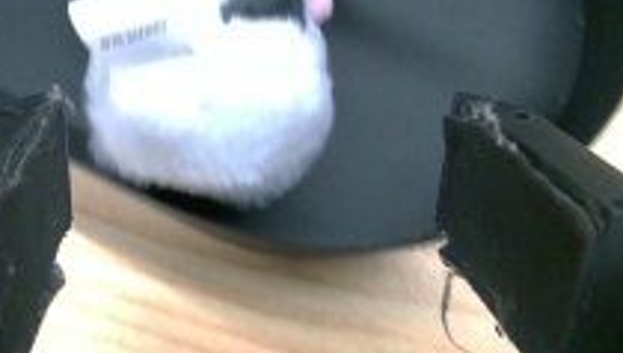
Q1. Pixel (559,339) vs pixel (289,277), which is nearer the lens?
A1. pixel (559,339)

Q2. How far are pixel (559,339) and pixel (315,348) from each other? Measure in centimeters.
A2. 9.1

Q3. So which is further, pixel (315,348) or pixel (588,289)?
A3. pixel (315,348)

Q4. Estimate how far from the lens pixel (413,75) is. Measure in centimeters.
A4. 17.8

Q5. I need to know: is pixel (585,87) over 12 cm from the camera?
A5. Yes

